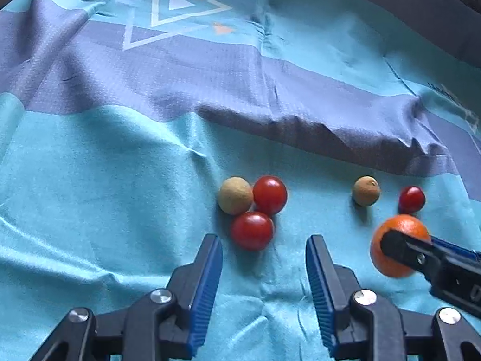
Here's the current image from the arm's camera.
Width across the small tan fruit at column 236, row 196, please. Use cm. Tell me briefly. Roughly 2.5 centimeters.
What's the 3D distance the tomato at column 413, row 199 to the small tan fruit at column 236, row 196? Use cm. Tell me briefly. Approximately 17.9 centimeters.
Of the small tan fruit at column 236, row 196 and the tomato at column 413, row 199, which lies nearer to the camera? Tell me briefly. Should be the small tan fruit.
